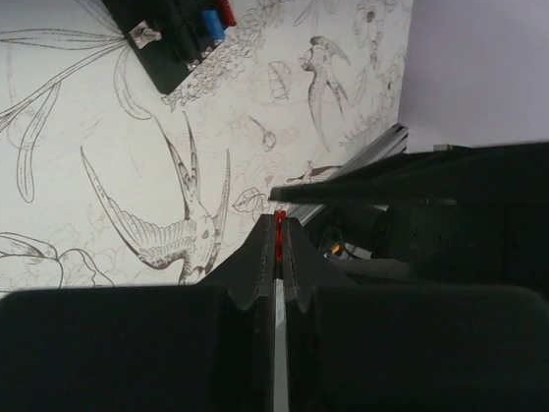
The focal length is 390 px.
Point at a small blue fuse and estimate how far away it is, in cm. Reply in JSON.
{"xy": [212, 24], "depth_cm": 24.4}
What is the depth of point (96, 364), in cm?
3.1
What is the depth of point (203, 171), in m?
0.31
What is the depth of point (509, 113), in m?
0.64
